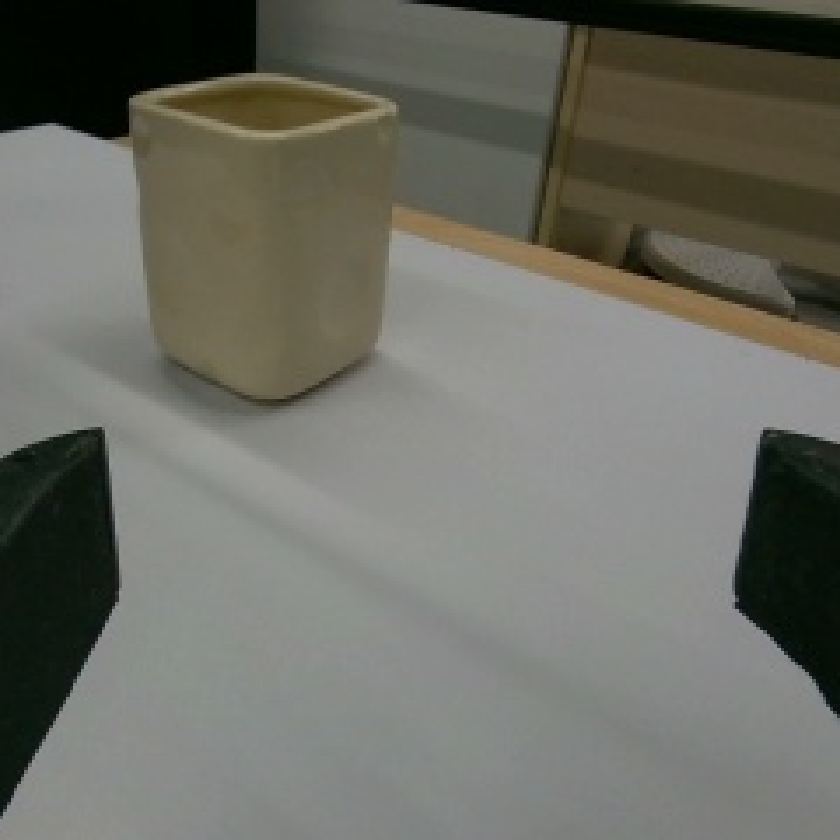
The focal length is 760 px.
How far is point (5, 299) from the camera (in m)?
0.375
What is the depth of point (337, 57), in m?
1.618
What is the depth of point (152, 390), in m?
0.311
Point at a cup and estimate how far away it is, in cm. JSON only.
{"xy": [267, 225], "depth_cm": 25.6}
